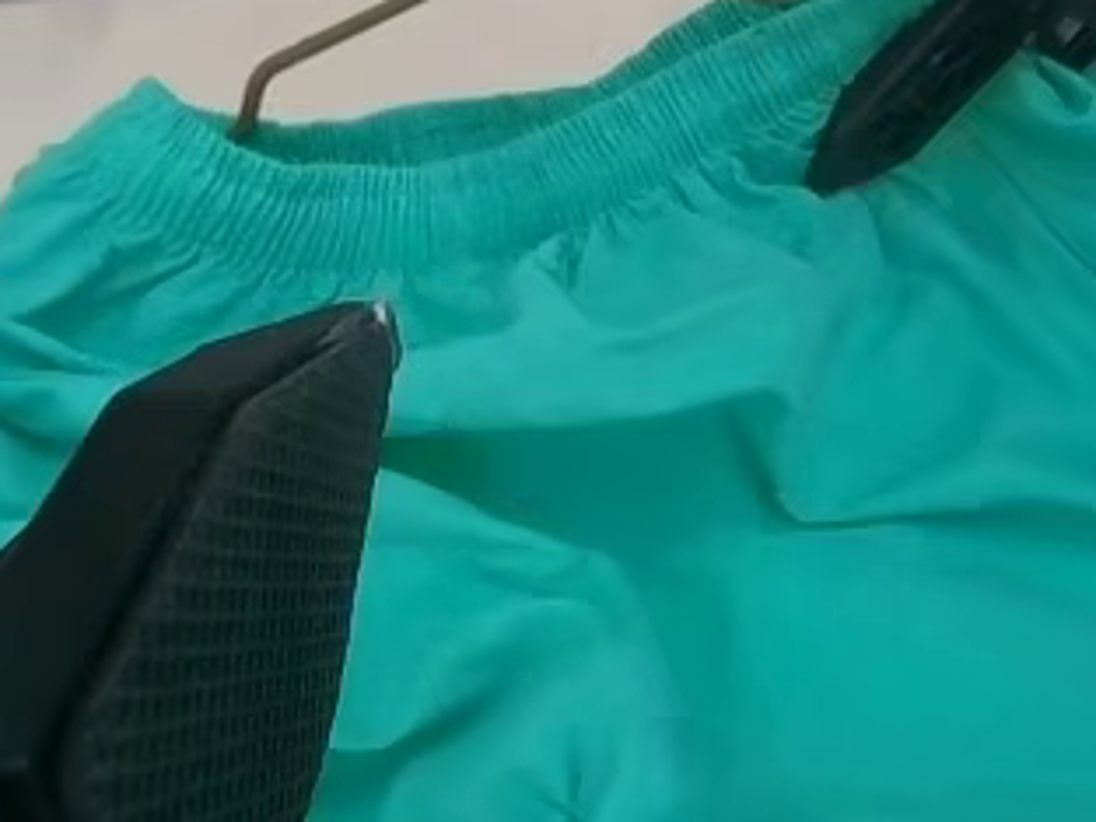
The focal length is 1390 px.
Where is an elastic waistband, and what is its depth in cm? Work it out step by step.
Location: (400, 194)
Opposite edges: (98, 217), (875, 51)
Apparent span = sqrt((875 - 98)**2 + (217 - 51)**2) = 795 px
Real span ~ 18.4 cm
Distance = focal length * real span / apparent span = 1390 * 18.4 / 795 = 32.2 cm
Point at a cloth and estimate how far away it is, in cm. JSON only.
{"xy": [884, 634], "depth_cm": 28.8}
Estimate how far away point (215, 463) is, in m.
0.072
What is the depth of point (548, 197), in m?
0.325
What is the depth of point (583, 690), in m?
0.270
